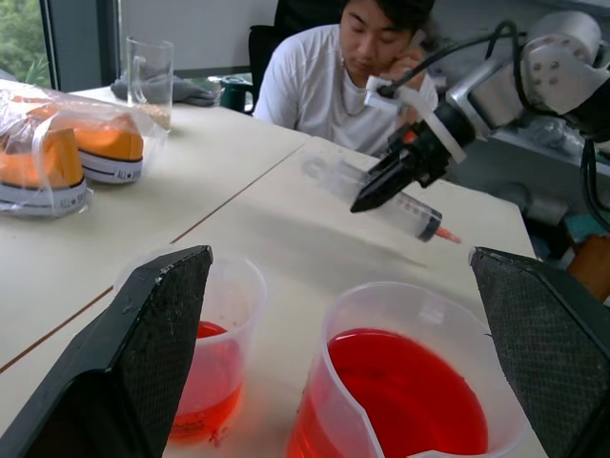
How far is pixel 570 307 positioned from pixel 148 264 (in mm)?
82

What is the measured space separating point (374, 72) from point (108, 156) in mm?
669

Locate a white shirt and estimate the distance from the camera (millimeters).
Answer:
[324, 77], 916 millimeters

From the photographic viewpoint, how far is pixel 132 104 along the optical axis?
551 mm

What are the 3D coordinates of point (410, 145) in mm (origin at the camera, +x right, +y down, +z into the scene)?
(102, -83, 368)

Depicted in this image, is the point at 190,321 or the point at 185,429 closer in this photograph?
the point at 190,321

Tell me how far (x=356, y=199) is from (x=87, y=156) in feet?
0.931

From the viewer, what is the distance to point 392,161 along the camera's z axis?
1.233ft

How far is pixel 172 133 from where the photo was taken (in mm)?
580

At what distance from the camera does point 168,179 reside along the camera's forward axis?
17.90 inches

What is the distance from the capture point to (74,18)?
3.250 feet

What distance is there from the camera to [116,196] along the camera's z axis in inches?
15.76

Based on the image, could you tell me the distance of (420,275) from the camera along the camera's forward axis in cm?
38.6

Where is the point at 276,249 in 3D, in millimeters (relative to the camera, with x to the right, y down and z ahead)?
(-29, 20, 379)

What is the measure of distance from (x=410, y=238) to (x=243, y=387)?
278mm

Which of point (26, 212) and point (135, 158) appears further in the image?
point (135, 158)

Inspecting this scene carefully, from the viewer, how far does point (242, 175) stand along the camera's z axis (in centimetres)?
50.9

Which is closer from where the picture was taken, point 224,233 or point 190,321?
point 190,321
